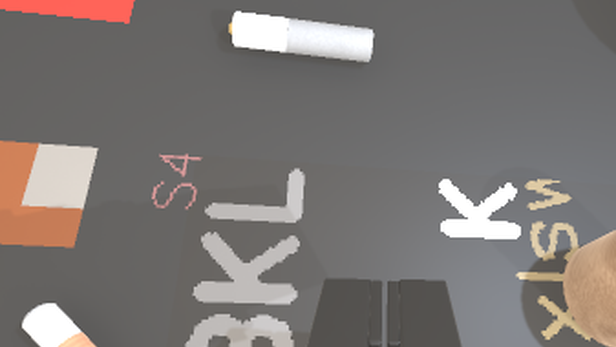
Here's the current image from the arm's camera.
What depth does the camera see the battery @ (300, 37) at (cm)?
About 15.6 cm.
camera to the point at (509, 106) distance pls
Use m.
0.160 m, roughly.
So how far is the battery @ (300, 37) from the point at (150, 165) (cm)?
Looks like 5.9 cm.
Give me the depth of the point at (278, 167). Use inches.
5.8 in, roughly.
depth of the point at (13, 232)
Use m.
Estimated at 0.139 m.
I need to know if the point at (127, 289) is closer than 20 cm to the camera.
yes
